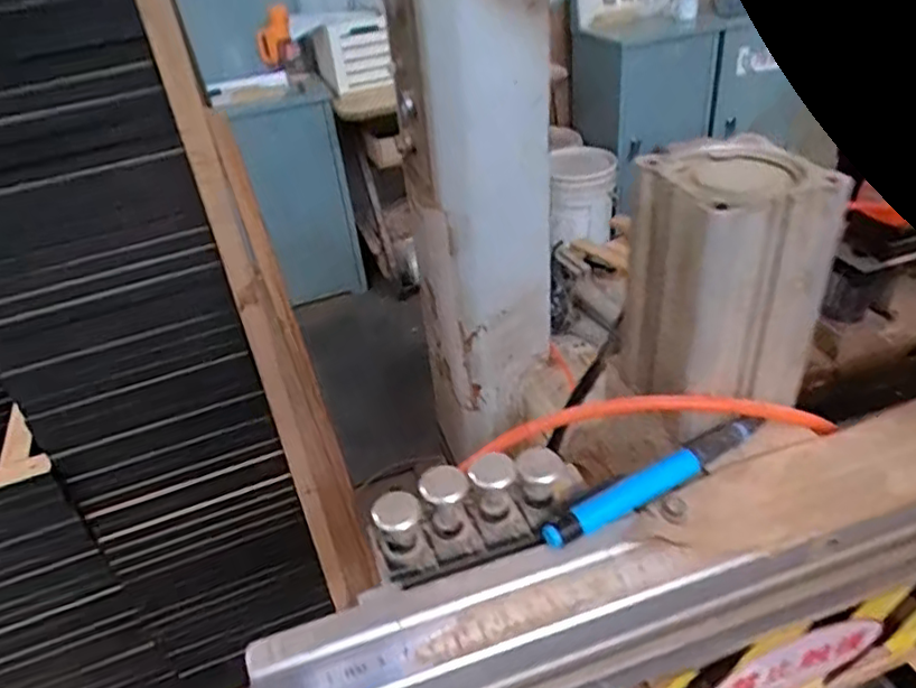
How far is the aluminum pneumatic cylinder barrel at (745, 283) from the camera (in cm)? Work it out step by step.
Edge pixels: (737, 135), (698, 436)
True size parallel to the image plane ~ 14.0 cm
Apparent size = sqrt((737 - 698)**2 + (436 - 135)**2) = 304 px
Focal length ~ 690 px
Distance from the camera = focal length * true size / apparent size = 690 * 14.0 / 304 = 31.8 cm
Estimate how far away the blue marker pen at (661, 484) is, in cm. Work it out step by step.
Edge pixels: (542, 536), (762, 422)
True size parallel to the image plane ~ 11.0 cm
Apparent size = sqrt((762 - 542)**2 + (536 - 422)**2) = 248 px
Distance from the camera = focal length * true size / apparent size = 690 * 11.0 / 248 = 30.6 cm
